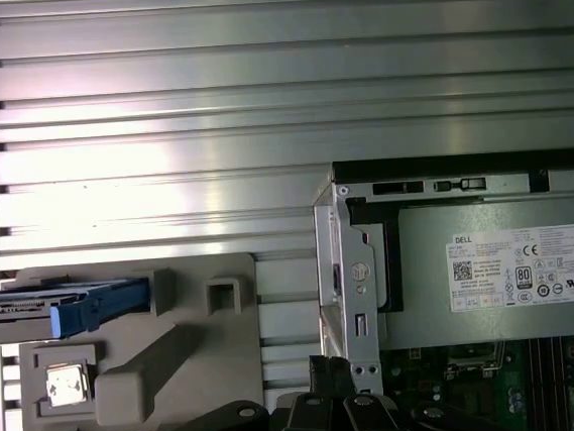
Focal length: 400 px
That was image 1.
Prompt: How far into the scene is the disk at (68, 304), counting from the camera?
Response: The distance from the camera to the disk at (68, 304) comes out to 0.215 m.

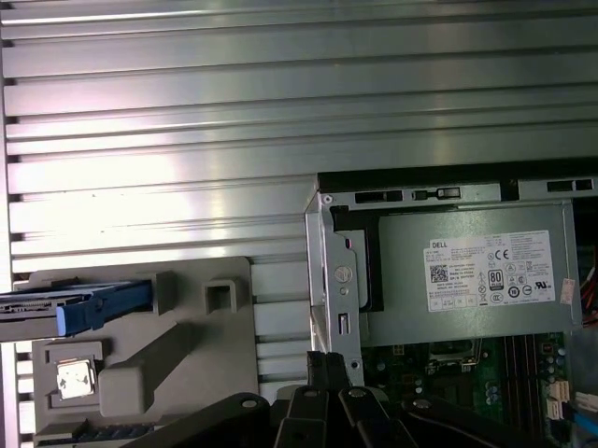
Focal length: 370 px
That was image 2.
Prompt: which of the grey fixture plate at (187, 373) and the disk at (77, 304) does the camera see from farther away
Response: Looking at the grey fixture plate at (187, 373) and the disk at (77, 304), the one further back is the grey fixture plate.

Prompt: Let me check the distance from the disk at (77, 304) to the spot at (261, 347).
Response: Between the disk at (77, 304) and the spot at (261, 347), the distance is 0.195 m.

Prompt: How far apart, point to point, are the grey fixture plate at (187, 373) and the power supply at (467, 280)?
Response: In the real scene, the grey fixture plate at (187, 373) and the power supply at (467, 280) are separated by 0.278 m, point to point.

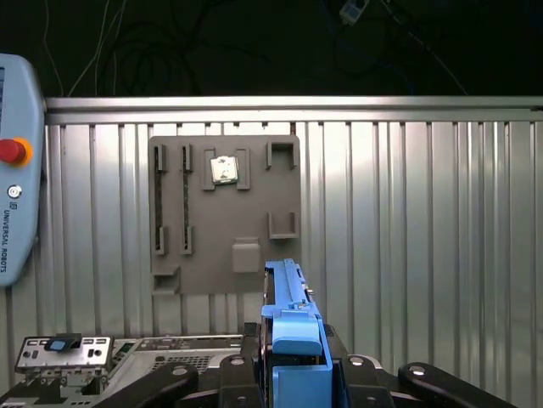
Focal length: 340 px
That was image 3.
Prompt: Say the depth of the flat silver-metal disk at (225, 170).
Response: The flat silver-metal disk at (225, 170) lies at roughly 0.451 m from the camera.

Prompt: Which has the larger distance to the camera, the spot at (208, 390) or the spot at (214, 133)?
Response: Comparing the spot at (208, 390) with the spot at (214, 133), the object at greater depth is the spot at (214, 133).

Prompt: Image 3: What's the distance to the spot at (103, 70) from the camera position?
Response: Looking through the camera, the spot at (103, 70) is about 1.285 m away.

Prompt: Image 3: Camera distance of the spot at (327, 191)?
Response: The spot at (327, 191) lies at roughly 0.482 m from the camera.

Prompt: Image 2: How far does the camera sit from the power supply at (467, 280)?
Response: The range from the camera to the power supply at (467, 280) is 0.218 m.

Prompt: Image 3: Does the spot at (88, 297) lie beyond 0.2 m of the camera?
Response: yes

